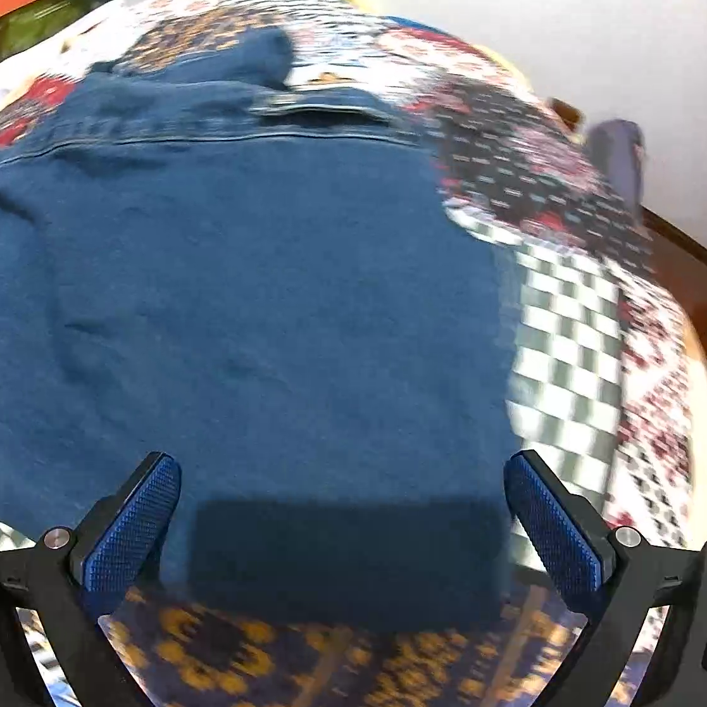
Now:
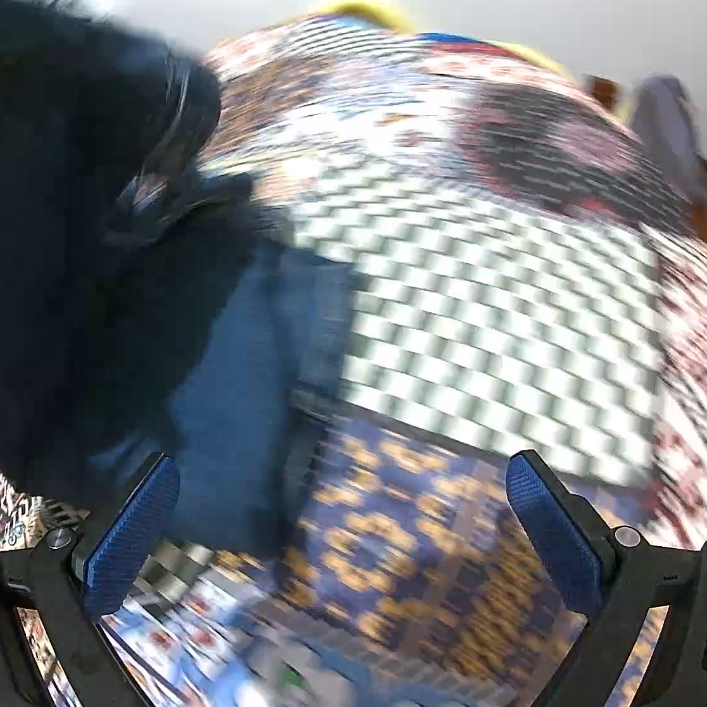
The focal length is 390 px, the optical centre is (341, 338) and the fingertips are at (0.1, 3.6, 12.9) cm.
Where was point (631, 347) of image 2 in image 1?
[585, 400]
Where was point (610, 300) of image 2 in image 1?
[564, 339]
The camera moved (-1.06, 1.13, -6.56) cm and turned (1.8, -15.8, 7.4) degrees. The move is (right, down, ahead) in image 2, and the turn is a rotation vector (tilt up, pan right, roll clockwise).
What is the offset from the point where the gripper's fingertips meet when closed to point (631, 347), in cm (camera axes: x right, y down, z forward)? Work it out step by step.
Match in image 1: (585, 400)
Lens distortion: too large to triangulate
Depth by eye ≈ 19.6 cm
Right of the camera ≈ 18.3 cm
Down from the camera ≈ 0.5 cm
Offset = (right, down, depth) - fingertips = (18.3, 0.5, 19.6) - (0.1, 3.6, 12.9) = (18.2, -3.1, 6.7) cm
Would closing now pinch that exact spot? no
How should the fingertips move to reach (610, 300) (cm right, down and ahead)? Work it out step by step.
Match in image 1: (564, 339)
Lens distortion: too large to triangulate
Depth by eye ≈ 21.6 cm
Right of the camera ≈ 18.1 cm
Down from the camera ≈ -2.5 cm
Offset = (right, down, depth) - fingertips = (18.1, -2.5, 21.6) - (0.1, 3.6, 12.9) = (18.0, -6.1, 8.7) cm
Would closing now pinch that exact spot? no
